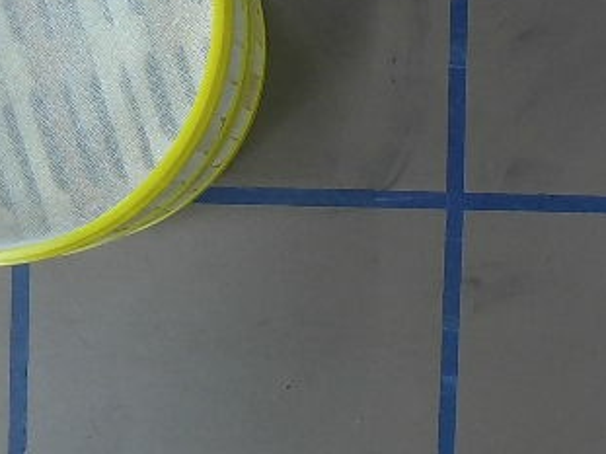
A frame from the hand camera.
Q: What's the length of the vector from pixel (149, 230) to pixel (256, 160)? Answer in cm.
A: 7.2
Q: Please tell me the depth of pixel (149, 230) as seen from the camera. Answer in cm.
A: 52.6
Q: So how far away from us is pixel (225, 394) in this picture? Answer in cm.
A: 52.7
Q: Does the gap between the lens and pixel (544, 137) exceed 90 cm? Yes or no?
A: no
